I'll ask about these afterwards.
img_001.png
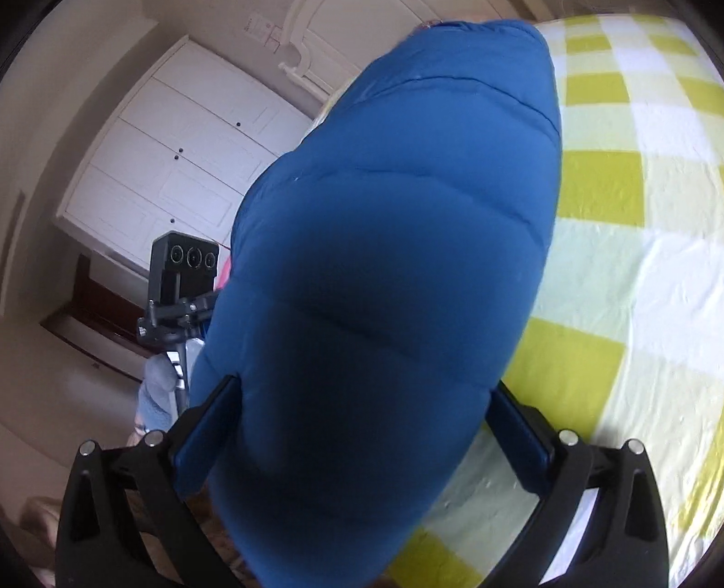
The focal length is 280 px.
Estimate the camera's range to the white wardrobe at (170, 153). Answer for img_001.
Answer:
Roughly 155.9 centimetres.
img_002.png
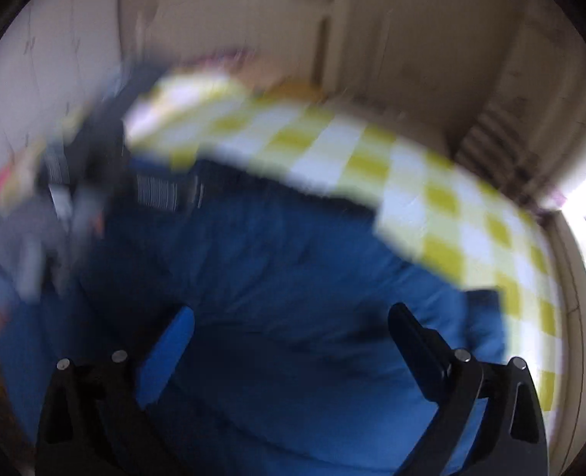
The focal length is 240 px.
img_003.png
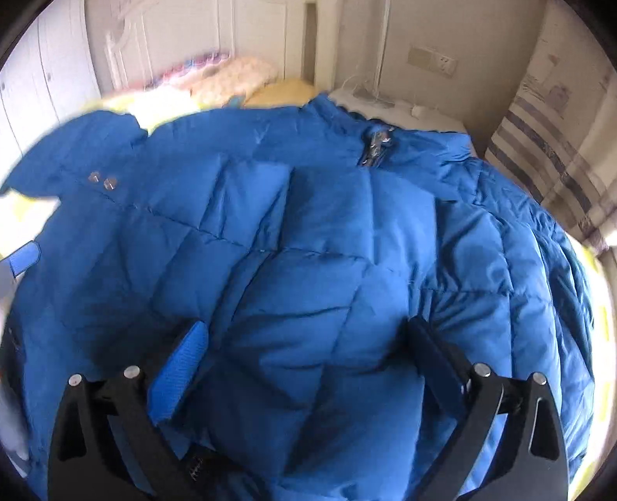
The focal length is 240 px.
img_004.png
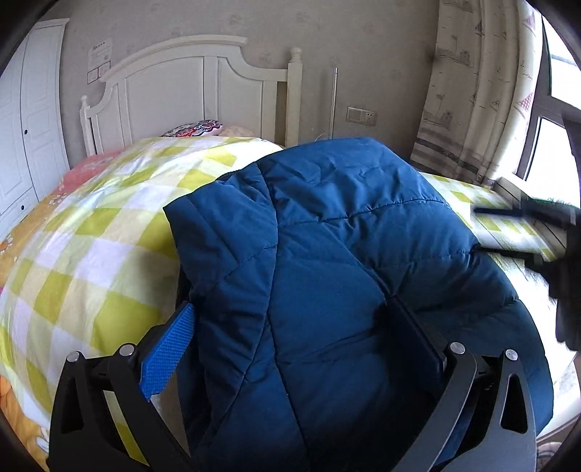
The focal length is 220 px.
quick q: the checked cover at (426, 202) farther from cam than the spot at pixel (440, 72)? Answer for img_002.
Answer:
no
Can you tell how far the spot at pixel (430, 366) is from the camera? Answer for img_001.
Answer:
Looks like 9.2 centimetres.
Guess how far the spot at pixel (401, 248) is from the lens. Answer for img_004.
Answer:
Roughly 13.1 centimetres from the viewpoint.
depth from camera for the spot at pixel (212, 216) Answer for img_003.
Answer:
Estimated at 12.7 centimetres.
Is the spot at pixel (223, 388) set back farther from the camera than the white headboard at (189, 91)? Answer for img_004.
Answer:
no
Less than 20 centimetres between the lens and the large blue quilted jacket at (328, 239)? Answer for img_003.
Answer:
yes
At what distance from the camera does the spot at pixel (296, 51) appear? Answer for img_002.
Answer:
It's roughly 85.7 centimetres from the lens.
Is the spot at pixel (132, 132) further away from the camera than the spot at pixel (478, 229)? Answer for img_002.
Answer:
yes
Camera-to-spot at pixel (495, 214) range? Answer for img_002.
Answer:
Looks like 28.3 centimetres.
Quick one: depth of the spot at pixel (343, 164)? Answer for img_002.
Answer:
It's roughly 30.2 centimetres from the lens.
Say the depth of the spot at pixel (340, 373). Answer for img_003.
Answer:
Close to 8.8 centimetres.
